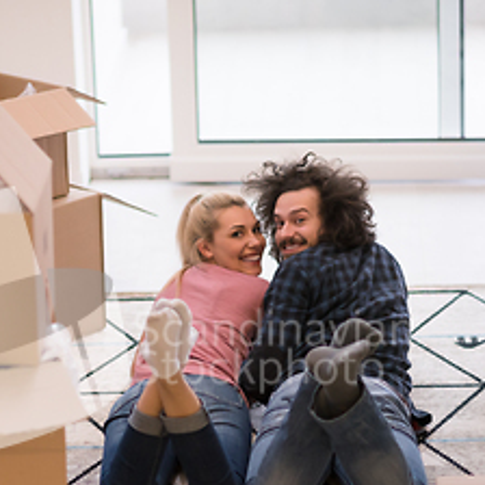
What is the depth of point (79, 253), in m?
7.294
